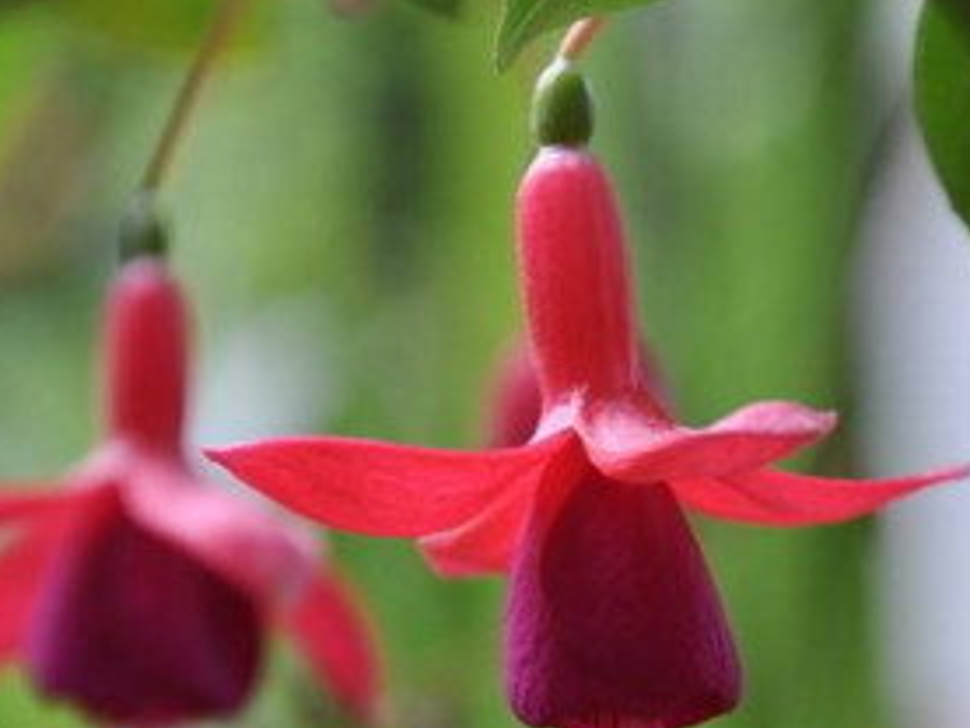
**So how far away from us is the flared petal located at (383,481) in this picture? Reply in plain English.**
I'd estimate 227 millimeters.

